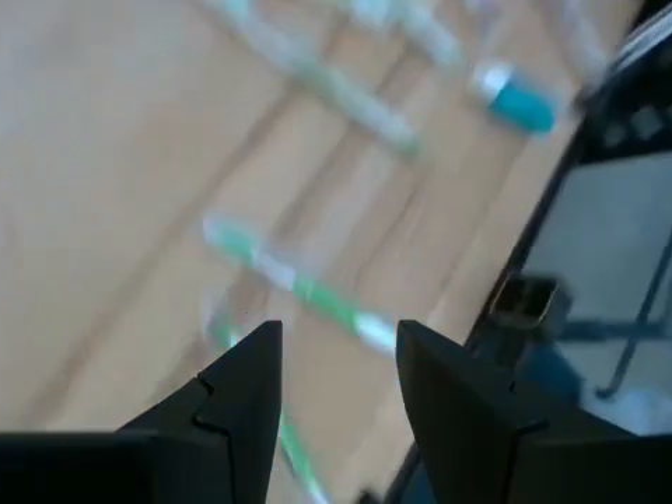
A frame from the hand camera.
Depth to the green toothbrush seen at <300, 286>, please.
11.2 in or so.
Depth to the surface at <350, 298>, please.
12.1 in or so.
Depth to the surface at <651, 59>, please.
22.2 in or so.
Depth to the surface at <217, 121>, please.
10.2 in or so.
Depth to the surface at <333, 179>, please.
11.9 in or so.
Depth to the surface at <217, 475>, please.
2.1 in or so.
